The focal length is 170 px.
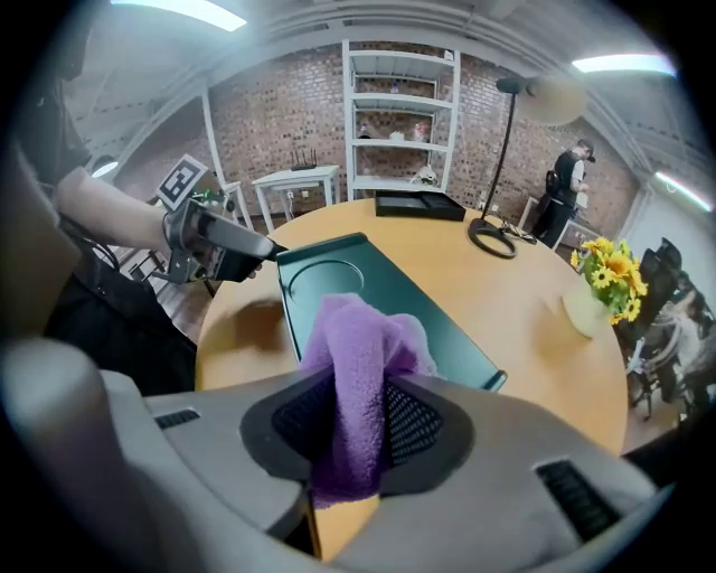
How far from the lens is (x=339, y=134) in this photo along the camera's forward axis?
1.778m

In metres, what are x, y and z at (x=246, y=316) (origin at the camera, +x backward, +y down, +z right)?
(-0.238, 0.052, -0.179)

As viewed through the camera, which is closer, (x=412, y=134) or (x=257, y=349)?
(x=257, y=349)

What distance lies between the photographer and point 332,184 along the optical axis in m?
1.979

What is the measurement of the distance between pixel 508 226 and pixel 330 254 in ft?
1.868

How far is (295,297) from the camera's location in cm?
18.2

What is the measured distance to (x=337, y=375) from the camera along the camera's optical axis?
0.088 meters

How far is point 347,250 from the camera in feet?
0.779

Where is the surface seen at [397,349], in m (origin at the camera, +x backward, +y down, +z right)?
(-0.103, 0.043, 0.025)

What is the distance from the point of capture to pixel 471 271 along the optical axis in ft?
1.032

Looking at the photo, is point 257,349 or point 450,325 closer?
point 450,325

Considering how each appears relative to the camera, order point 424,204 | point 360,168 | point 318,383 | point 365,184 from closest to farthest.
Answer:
point 318,383, point 424,204, point 365,184, point 360,168

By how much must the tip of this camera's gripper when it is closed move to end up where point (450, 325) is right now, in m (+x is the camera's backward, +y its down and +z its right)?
(-0.039, -0.014, 0.092)

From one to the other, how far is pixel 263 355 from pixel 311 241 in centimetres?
29.1

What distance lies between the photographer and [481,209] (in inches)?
82.81

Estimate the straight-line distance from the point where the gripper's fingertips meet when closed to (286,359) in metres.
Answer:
0.125

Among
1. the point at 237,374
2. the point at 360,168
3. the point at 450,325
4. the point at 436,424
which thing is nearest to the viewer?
the point at 436,424

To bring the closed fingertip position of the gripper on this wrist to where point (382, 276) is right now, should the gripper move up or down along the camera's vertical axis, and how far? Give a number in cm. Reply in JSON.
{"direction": "up", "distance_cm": 6.0}

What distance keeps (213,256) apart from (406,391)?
10.31 inches

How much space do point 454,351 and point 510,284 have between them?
282 mm

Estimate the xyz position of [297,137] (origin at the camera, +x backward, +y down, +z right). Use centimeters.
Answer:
(-181.6, -200.7, -85.6)

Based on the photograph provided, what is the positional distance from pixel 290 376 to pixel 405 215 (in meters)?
0.548

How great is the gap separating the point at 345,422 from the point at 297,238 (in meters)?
0.423

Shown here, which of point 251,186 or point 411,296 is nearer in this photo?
point 411,296

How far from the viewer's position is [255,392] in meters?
0.059

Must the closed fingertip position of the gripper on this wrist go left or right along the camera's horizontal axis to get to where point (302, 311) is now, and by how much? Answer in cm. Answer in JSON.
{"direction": "left", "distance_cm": 5.1}

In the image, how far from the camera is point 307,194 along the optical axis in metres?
2.336
